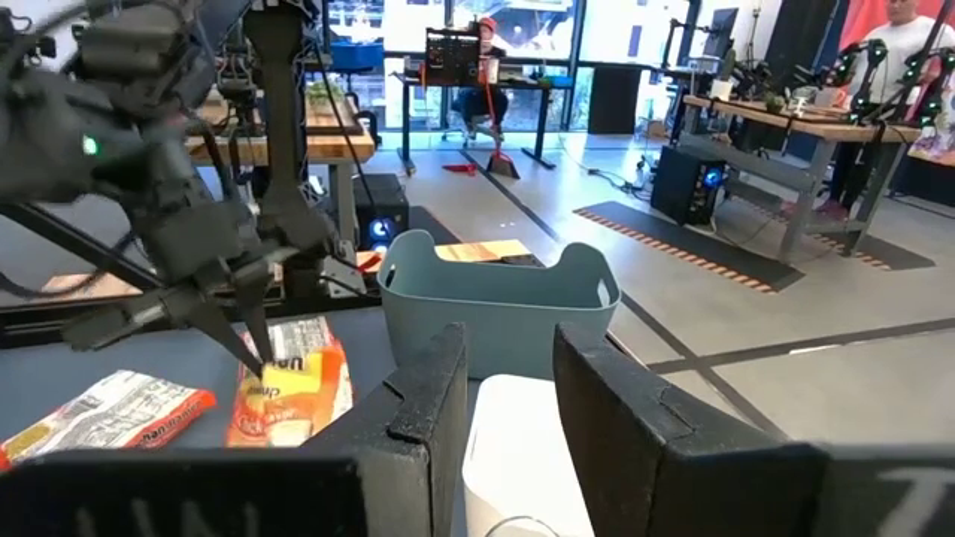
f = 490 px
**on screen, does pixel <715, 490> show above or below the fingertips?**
Below.

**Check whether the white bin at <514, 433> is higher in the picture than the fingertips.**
No.

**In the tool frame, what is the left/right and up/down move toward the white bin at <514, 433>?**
Right 0.8 in, down 8.6 in.

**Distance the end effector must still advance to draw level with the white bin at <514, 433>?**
~9.2 in.

